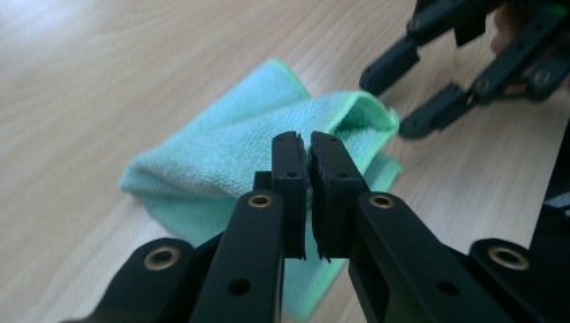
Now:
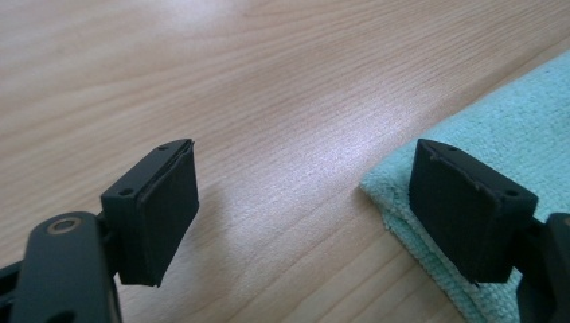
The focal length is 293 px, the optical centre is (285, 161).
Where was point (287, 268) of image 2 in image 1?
[85, 268]
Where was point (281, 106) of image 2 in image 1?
[65, 156]
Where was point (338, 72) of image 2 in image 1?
[108, 117]
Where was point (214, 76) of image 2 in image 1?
[0, 145]
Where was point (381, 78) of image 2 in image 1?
[142, 114]
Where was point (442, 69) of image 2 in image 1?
[187, 96]
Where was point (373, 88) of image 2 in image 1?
[136, 123]
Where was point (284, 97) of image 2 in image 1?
[66, 148]
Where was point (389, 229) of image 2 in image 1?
[155, 219]
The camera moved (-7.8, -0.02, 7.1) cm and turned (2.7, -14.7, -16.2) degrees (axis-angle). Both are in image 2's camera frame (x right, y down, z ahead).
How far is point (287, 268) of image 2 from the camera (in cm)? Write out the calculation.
Match in image 1: (85, 268)
Lens distortion: small
Corrected for the turn = (85, 268) rotated by (-2.7, 14.7, 16.2) degrees = (158, 225)
Shift in x = 158 - 287 = -129 px
Pixels from centre = 158 - 285 = -127 px
Depth = (focal length * move right - pixels from centre * move ahead) / shift = (293 * (-7.8) - (-127) * 7.1) / (-129) = (-2285.4 - (-901.7)) / (-129) = -1383.7 / (-129) = 10.7 cm
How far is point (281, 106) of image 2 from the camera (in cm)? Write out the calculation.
Match in image 1: (65, 156)
Lens distortion: small
Corrected for the turn = (65, 156) rotated by (-2.7, 14.7, 16.2) degrees = (172, 126)
Shift in x = 172 - 281 = -109 px
Pixels from centre = 172 - 285 = -113 px
Depth = (focal length * move right - pixels from centre * move ahead) / shift = (293 * (-7.8) - (-113) * 7.1) / (-109) = (-2285.4 - (-802.3)) / (-109) = -1483.1 / (-109) = 13.6 cm
